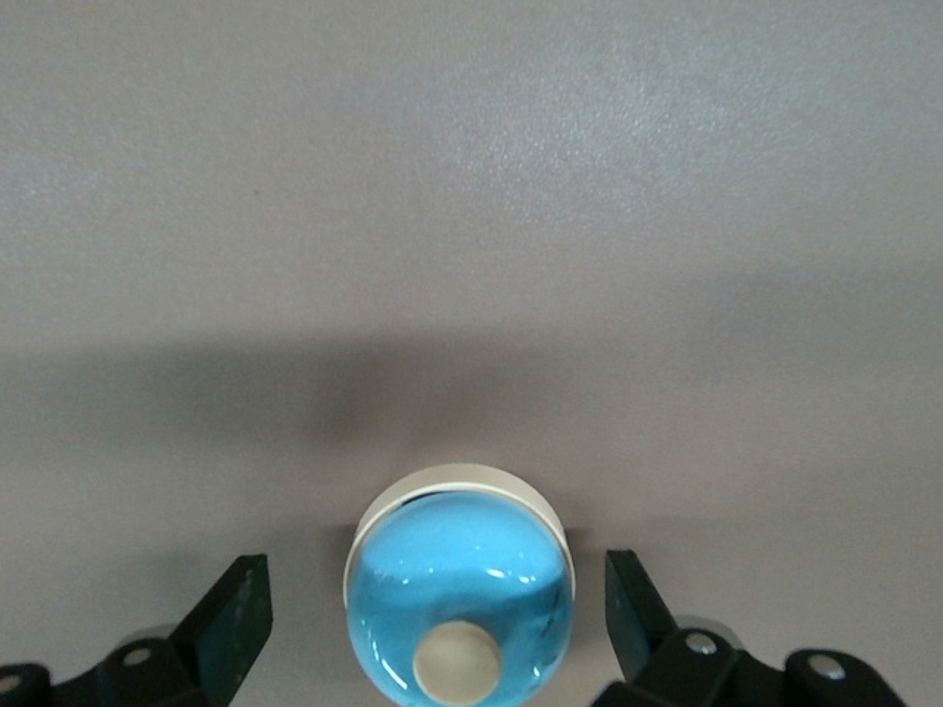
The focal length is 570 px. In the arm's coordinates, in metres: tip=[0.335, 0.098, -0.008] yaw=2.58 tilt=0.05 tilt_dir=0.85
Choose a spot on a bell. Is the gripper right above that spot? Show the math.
Bell: at (458, 591)
Where the gripper would land: (437, 563)
Gap right in the image ≈ 0.007 m
Gap up in the image ≈ 0.011 m (measured in the arm's xy plane; from this camera angle, the point appears below the landing spot)
Image right, in the arm's axes = (cos(yaw), sin(yaw)) = (cos(2.58), sin(2.58)) = (-0.846, 0.533)
Image up, in the arm's axes = (-sin(yaw), cos(yaw)) = (-0.533, -0.846)
Move = gap right × image right + gap up × image up = 0.007 × (-0.846, 0.533) + 0.011 × (-0.533, -0.846) = (-0.012, -0.006) m
Target = tip + move = (0.335, 0.098) + (-0.012, -0.006) = (0.323, 0.092) m
Length of the move = √((-0.012)² + (-0.006)²) = 0.013 m
Lined up (within 0.02 m)? 0.013 < 0.02, so yes
